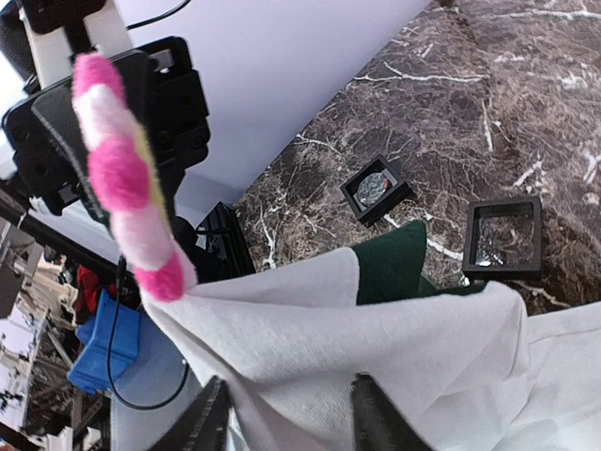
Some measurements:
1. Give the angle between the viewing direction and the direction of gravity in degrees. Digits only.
54
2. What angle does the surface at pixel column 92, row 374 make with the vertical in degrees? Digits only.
1
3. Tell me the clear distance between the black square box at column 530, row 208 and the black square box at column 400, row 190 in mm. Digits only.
86
